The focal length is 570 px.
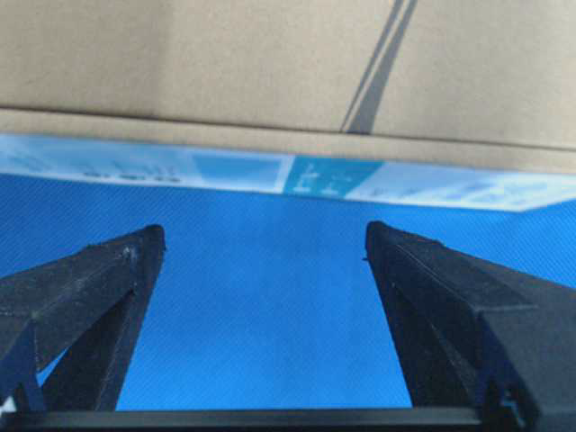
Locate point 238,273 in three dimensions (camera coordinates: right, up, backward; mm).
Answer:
(-16, -25, -231)

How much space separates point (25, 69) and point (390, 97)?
102 mm

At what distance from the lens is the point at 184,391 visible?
0.22 metres

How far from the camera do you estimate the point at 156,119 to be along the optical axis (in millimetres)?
159

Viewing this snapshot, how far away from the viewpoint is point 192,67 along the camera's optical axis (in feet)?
0.52

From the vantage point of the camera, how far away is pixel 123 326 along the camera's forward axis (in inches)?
5.17

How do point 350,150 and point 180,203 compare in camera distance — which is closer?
point 350,150

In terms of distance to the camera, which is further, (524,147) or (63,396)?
(524,147)

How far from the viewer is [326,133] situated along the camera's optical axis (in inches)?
6.26

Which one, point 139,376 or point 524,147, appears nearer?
point 524,147

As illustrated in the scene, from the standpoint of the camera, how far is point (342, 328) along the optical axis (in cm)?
22.9

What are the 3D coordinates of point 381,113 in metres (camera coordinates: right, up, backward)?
(0.029, 0.027, -0.159)

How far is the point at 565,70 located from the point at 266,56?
0.276ft

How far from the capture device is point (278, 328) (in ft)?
0.75

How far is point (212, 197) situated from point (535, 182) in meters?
0.12

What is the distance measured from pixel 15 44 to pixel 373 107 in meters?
0.10

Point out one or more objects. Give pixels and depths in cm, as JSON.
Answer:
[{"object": "pale label strip", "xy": [296, 175], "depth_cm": 18.9}]

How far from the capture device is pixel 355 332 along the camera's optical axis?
22.9 cm
